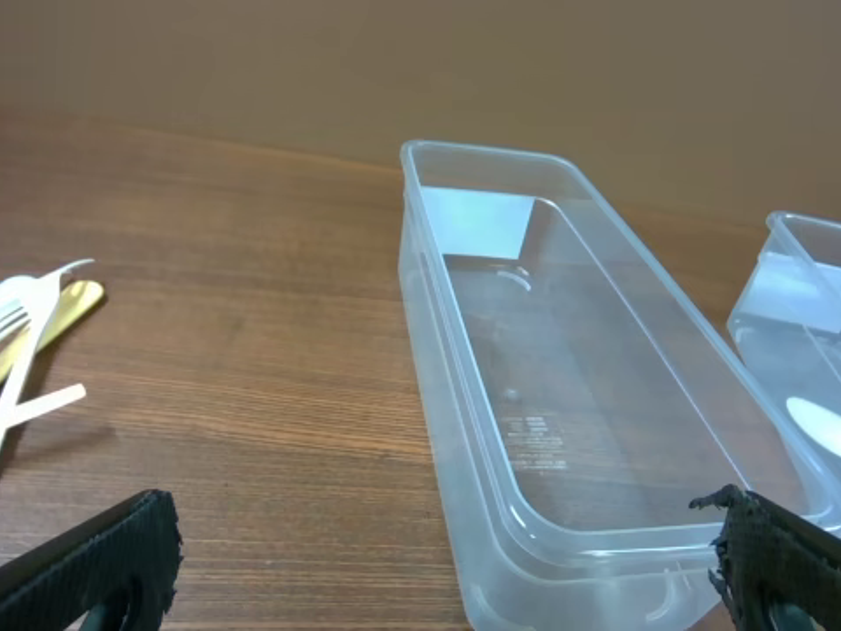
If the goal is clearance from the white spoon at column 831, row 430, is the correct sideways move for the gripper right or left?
Left.
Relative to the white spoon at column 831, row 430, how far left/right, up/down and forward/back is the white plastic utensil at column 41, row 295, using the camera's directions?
Left: 493 millimeters, up: 88 millimeters and back: 50 millimeters.
